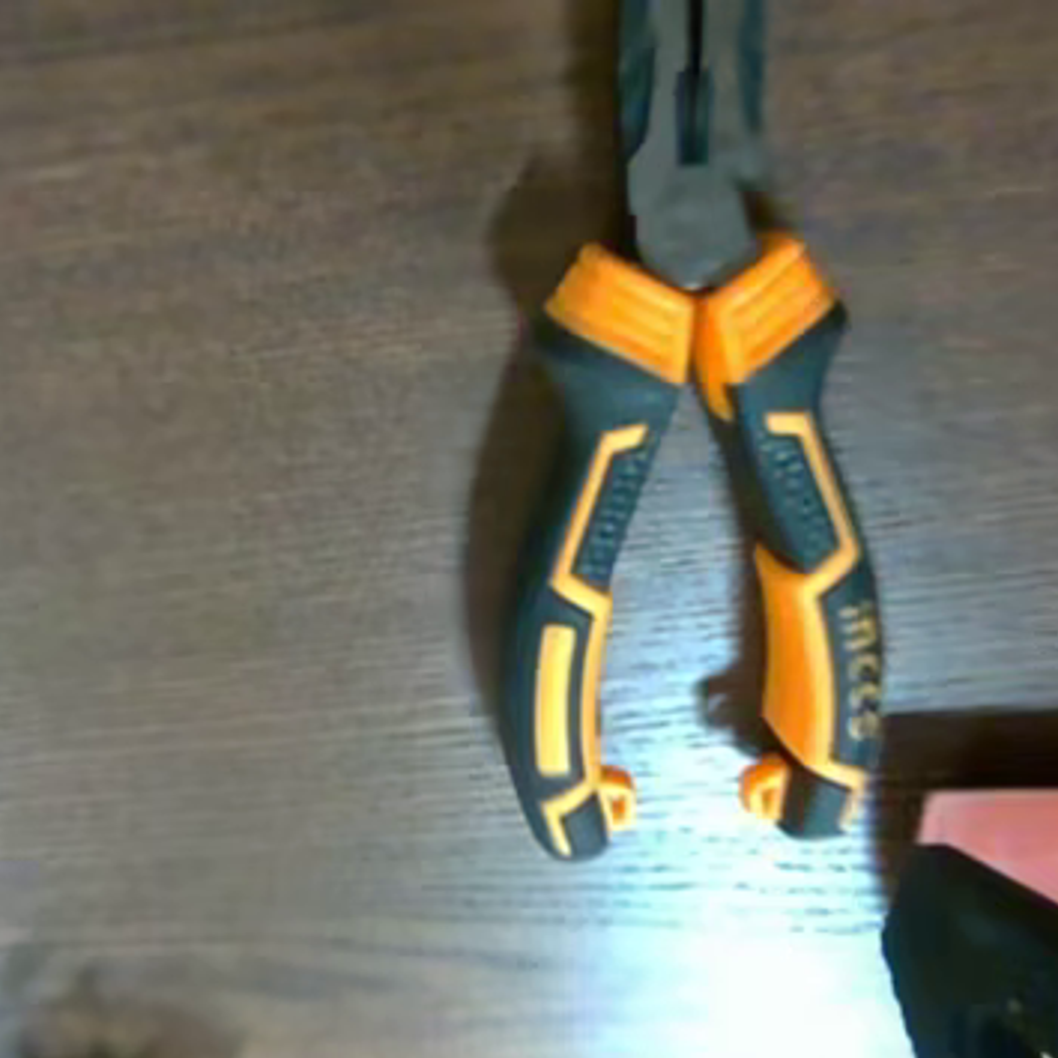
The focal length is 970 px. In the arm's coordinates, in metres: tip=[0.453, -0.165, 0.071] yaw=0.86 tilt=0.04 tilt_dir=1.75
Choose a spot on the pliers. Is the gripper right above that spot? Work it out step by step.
Pliers: pixel (724, 309)
Where the gripper would land: (402, 562)
Gap right in the image ≈ 0.043 m
Gap up in the image ≈ 0.046 m
Image right, in the arm's axes = (cos(yaw), sin(yaw)) = (cos(0.86), sin(0.86)) = (0.652, 0.758)
Image up, in the arm's axes = (-sin(yaw), cos(yaw)) = (-0.758, 0.652)
Move = gap right × image right + gap up × image up = 0.043 × (0.652, 0.758) + 0.046 × (-0.758, 0.652) = (-0.007, 0.063) m
Goal = tip + move = (0.453, -0.165) + (-0.007, 0.063) = (0.446, -0.102) m
Distance to move = √((-0.007)² + 0.063²) = 0.063 m
Lined up (within 0.02 m)? 0.063 ≥ 0.02, so no
